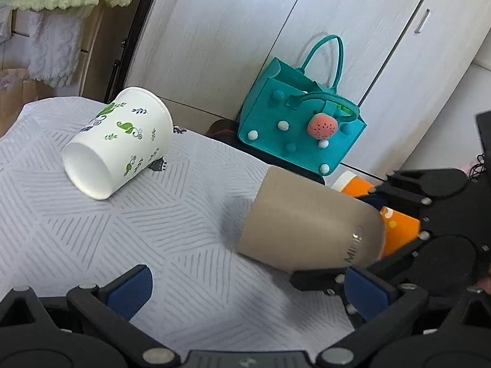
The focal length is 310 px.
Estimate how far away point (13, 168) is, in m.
0.196
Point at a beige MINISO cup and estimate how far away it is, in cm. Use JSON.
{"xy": [300, 225], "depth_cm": 21.6}
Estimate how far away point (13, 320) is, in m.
0.066
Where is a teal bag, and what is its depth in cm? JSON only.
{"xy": [282, 103], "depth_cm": 69.0}
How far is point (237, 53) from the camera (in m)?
0.776
